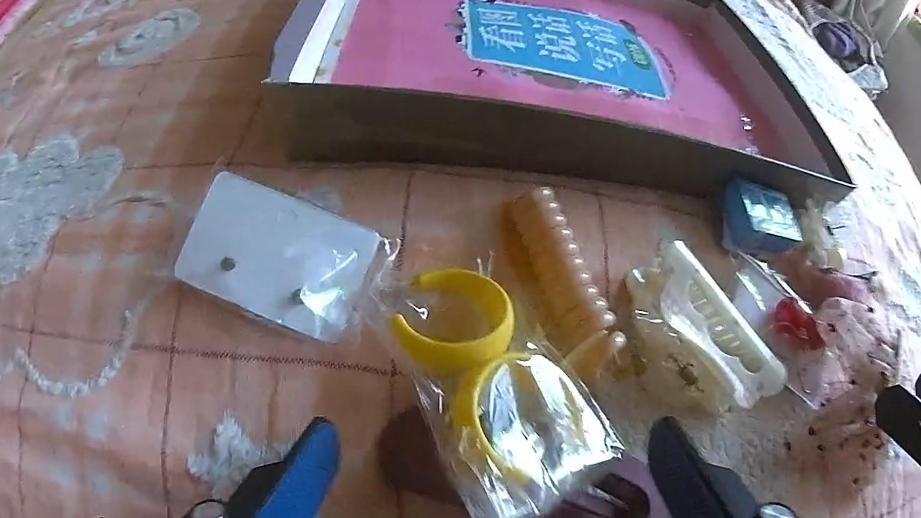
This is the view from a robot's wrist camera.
[INFO] the peach quilt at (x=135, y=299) observed depth: 119 millimetres.
[INFO] closer to viewer the white earring card vs the shallow cardboard box: The white earring card.
[INFO] grip width for the pearl hair clip: 23 millimetres.
[INFO] d(the pearl hair clip at (x=563, y=277), the white earring card at (x=277, y=256)): 93 millimetres.
